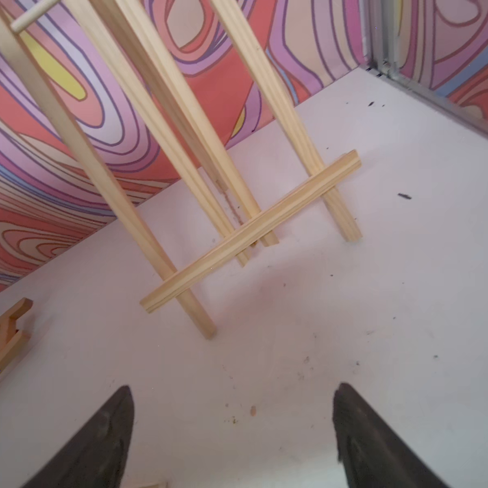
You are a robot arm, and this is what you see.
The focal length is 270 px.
Question: How far does the arm still need to advance before the fingertips are even with the slatted easel near (117, 24) in cm?
Answer: 18.3

Question: what sideways move puts the gripper in line with the slatted easel near (117, 24) in cm?
Answer: left 8.9

Question: In the wrist image, what vertical offset does the slatted easel near (117, 24) have from the end effector's pointing axis in cm?
Answer: up 13.3

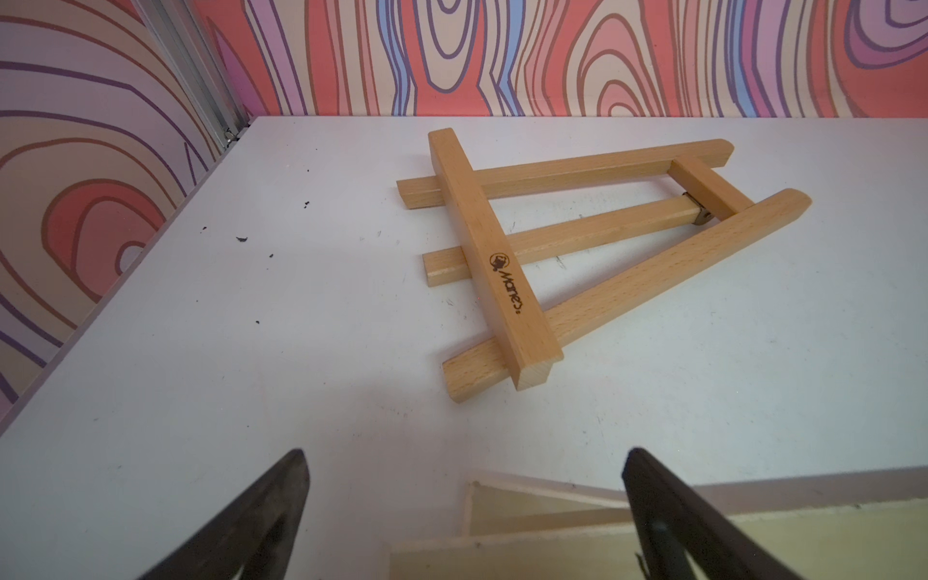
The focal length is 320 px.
Question: How far does the arm still need to advance before the fingertips are even with the small wooden easel near (520, 353) in cm?
Answer: 5.2

Question: what sideways move puts the gripper in line with the small wooden easel near (520, 353) in cm?
Answer: right 2.4

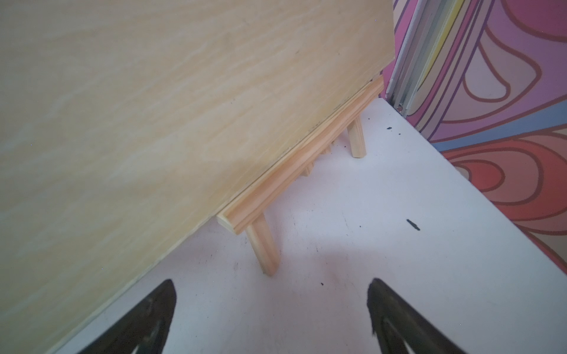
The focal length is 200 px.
Question: How far does the arm still need to advance before the fingertips are even with the large pale wooden board near (158, 98) in cm?
Answer: 3.1

Question: what sideways move puts the gripper in line with the large pale wooden board near (158, 98) in cm?
Answer: left 5.3

